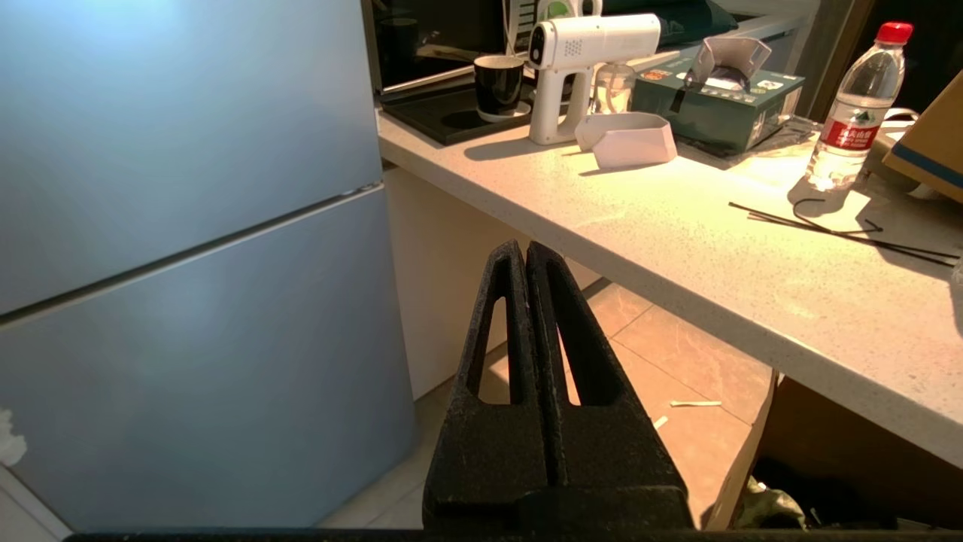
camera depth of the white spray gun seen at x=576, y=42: 75.1 cm
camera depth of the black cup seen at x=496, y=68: 85.8 cm
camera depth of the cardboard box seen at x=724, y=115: 77.6 cm
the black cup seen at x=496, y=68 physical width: 8.4 cm
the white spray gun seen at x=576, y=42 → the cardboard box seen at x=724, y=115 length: 26.3 cm
